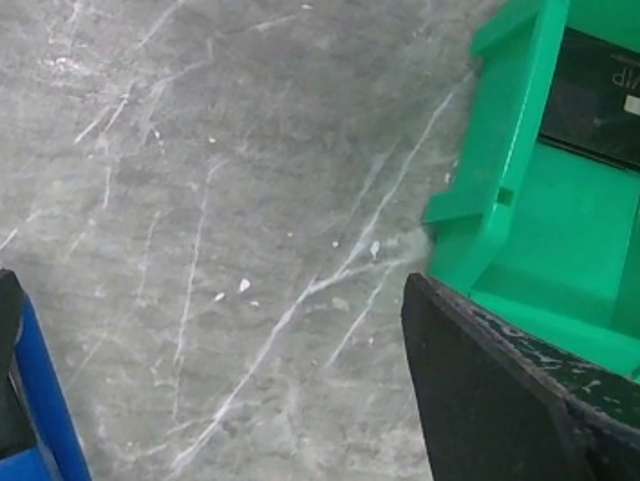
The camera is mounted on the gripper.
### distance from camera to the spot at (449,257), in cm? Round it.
Depth: 32cm.

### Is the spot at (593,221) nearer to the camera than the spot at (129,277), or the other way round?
That's the spot at (129,277).

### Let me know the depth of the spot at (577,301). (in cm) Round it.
38cm.

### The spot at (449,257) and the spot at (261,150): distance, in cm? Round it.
10cm or so.

